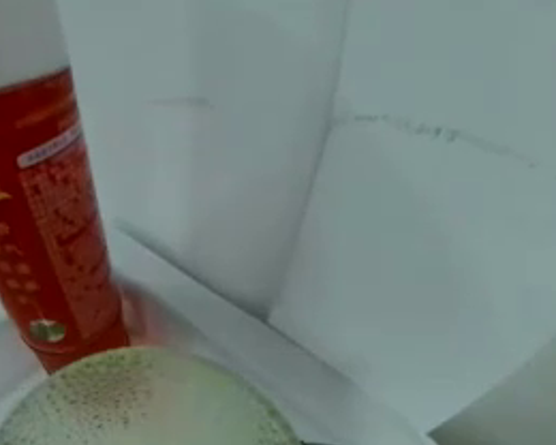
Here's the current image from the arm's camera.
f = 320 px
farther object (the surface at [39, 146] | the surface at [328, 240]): The surface at [328, 240].
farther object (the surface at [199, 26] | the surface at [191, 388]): The surface at [199, 26].
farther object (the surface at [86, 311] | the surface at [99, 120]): The surface at [99, 120].
